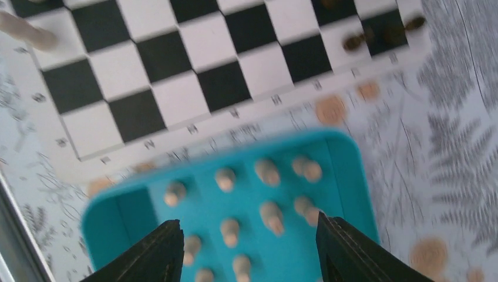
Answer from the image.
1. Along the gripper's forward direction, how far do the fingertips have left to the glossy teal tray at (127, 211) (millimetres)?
88
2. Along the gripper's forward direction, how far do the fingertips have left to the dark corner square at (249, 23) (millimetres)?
157
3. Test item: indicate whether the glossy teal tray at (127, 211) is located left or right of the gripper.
left
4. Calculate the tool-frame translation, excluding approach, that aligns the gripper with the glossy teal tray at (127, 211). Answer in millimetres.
left 106 / down 68
